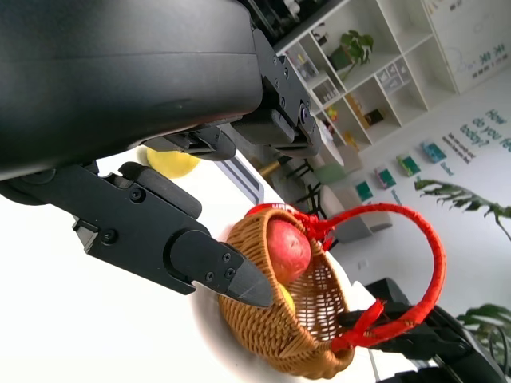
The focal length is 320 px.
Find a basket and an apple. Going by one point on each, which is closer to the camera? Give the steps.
Basket: at (295, 327), depth ≈ 26.2 cm
Apple: at (287, 248), depth ≈ 33.8 cm
Comparison: 26.2 < 33.8
Closer: basket
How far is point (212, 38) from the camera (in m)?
0.075
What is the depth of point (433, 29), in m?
3.249
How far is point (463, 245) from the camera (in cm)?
263.8
